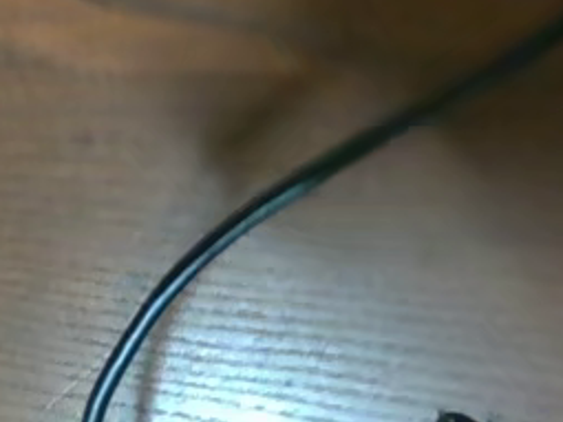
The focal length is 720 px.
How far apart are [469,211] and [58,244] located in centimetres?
9.4

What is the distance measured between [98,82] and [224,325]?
65 millimetres

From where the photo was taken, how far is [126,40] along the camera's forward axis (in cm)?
16.6

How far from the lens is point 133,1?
0.164 meters

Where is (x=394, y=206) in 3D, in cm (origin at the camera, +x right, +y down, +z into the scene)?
(2.2, -0.1, 16.0)

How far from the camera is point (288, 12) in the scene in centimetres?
16.0

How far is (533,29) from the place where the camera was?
0.503 feet

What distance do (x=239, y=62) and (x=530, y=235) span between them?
70mm

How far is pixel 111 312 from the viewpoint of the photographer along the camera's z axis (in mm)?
173

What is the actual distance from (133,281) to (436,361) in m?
0.070

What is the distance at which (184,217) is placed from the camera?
168mm

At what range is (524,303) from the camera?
0.159m

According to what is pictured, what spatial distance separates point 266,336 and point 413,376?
0.107 ft

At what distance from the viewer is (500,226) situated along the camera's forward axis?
158 mm

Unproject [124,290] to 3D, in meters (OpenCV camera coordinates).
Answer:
(-0.039, 0.019, 0.172)

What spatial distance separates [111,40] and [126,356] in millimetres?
77

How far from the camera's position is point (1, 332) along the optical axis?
7.05 inches

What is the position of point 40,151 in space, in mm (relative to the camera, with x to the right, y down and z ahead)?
(-60, -15, 172)
